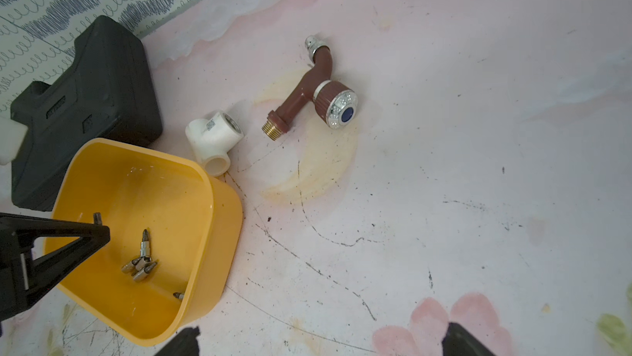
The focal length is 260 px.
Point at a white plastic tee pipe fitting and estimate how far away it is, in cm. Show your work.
Location: (213, 136)
Edge pixels: (193, 152), (242, 133)
Apparent size = √((242 - 193)² + (152 - 133)²) = 53 px
Actual size ≈ 5.9 cm
Depth = focal length · actual size / apparent size = 260 · 5.9 / 53 = 28.9 cm
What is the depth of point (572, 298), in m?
0.186
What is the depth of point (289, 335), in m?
0.254
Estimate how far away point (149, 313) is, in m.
0.278
